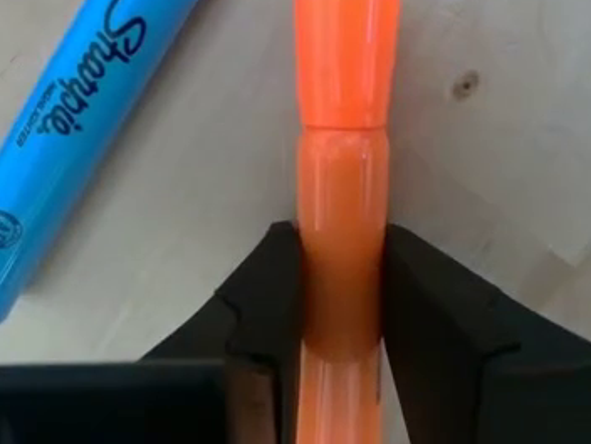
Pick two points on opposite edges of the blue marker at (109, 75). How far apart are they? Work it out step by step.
Actual size: about 1.5 cm
Edge pixels: (59, 43), (140, 94)
Size in the image = sqrt((140 - 59)^2 + (94 - 43)^2) = 96 px
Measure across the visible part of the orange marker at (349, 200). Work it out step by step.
Actual size: about 1.4 cm
Edge pixels: (298, 200), (385, 200)
Size in the image = 385 - 298 = 87 px
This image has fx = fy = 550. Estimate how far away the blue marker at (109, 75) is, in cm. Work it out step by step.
Depth = focal length * actual size / size in the image = 550 * 1.5 / 96 = 8.6 cm
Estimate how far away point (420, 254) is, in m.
0.09
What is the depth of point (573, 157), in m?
0.09
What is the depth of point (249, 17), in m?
0.09
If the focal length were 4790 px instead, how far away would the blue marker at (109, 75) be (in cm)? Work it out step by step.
Depth = focal length * actual size / size in the image = 4790 * 1.5 / 96 = 74.8 cm
